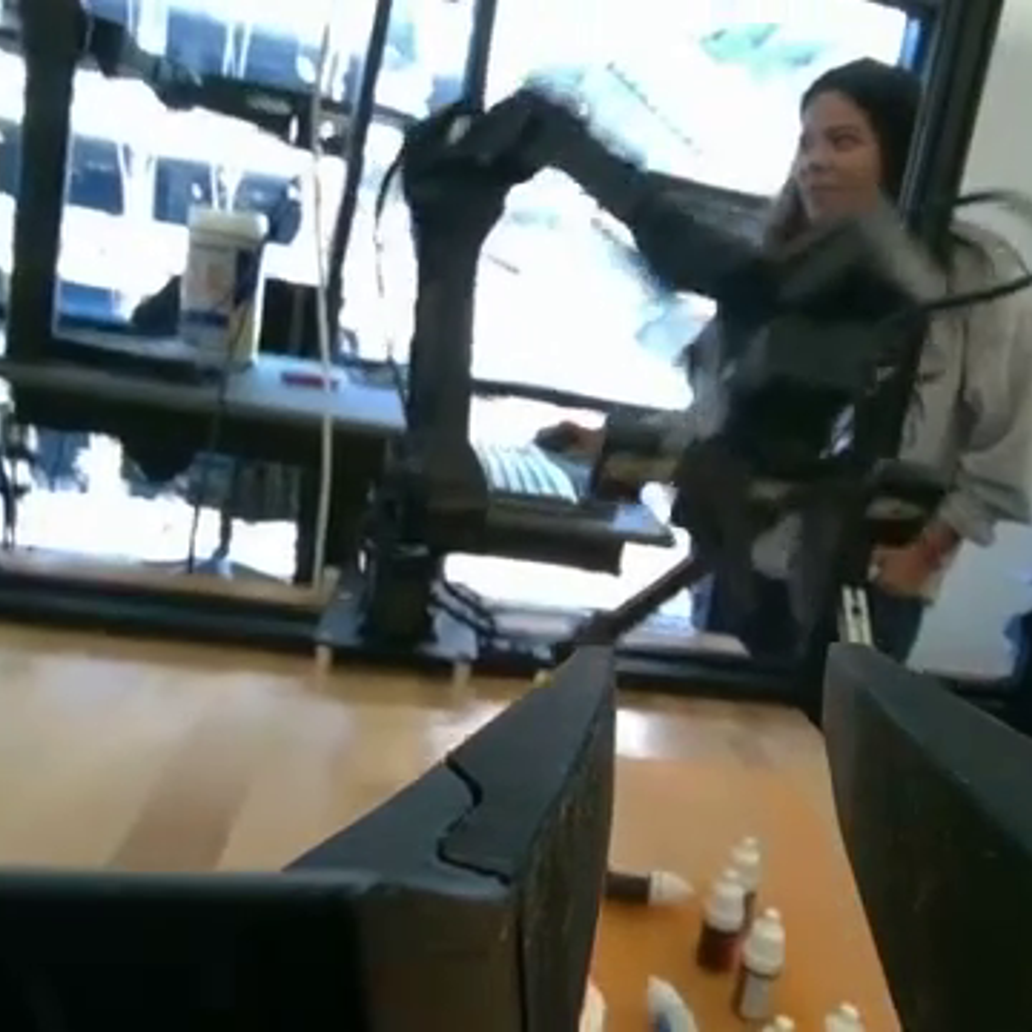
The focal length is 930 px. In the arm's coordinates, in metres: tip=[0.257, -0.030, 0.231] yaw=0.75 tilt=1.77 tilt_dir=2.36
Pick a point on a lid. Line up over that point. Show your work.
Lid: at (726, 890)
Going straight down, the gripper lands: below the picture
Error right in the picture ~ 0.083 m
Error up in the picture ~ 0.303 m
Picture right, in the arm's axes = (cos(yaw), sin(yaw)) = (cos(0.75), sin(0.75)) = (0.732, 0.682)
Picture up, in the arm's axes = (-sin(yaw), cos(yaw)) = (-0.682, 0.732)
Move = error right * picture right + error up * picture up = 0.083 * (0.732, 0.682) + 0.303 * (-0.682, 0.732) = (-0.146, 0.278) m
New position = tip + move = (0.257, -0.030) + (-0.146, 0.278) = (0.111, 0.248) m
Length of the move = sqrt((-0.146)**2 + 0.278**2) = 0.314 m
Lined up to begin with (within 0.02 m)? 0.314 >= 0.02, so no
